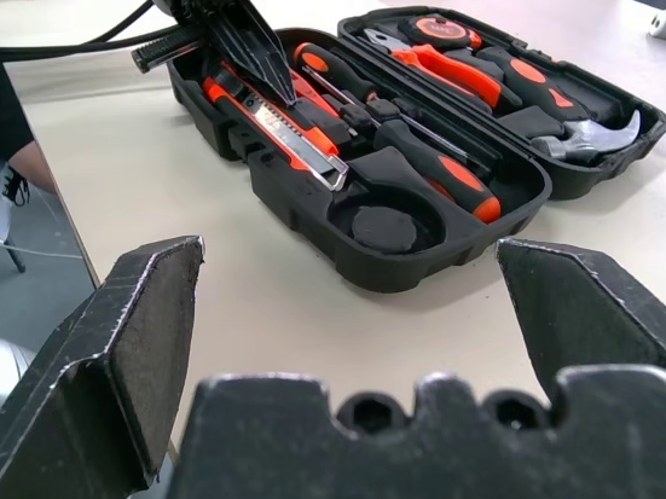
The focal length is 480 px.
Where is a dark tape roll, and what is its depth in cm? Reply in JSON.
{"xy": [383, 226], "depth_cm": 24.0}
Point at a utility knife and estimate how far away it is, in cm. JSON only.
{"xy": [283, 132], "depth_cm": 27.4}
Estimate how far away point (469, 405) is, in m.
0.050
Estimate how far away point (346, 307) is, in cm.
22.3
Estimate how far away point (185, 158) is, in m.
0.291
